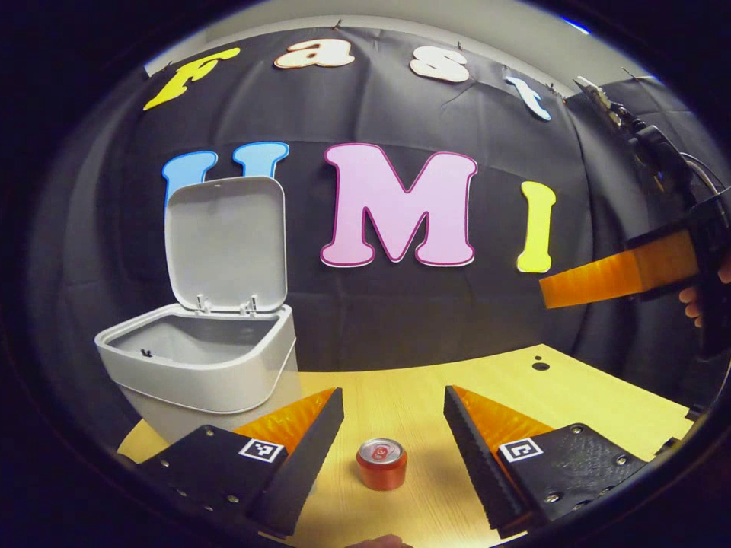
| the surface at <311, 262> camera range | 20.3 inches |
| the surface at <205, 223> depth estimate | 11.0 inches |
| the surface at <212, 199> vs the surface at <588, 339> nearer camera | the surface at <212, 199> |
